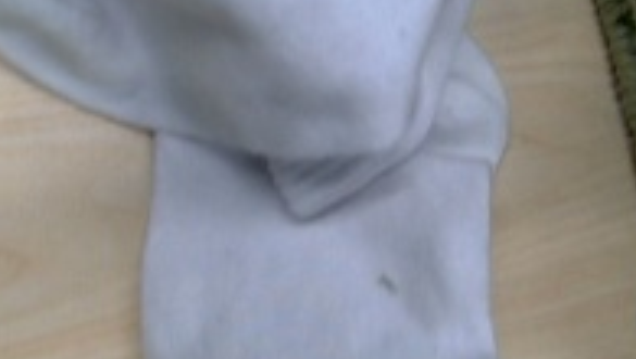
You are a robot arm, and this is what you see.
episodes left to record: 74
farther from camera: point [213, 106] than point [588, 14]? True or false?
False.
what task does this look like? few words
probably handling or folding fabric
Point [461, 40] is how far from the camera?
0.189 metres.
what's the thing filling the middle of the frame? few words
pale grey-white folded fabric
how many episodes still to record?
74 episodes
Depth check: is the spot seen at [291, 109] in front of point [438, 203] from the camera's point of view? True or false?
True.
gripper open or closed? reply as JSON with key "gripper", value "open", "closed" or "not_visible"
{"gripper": "not_visible"}
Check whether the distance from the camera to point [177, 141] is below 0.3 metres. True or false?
True.
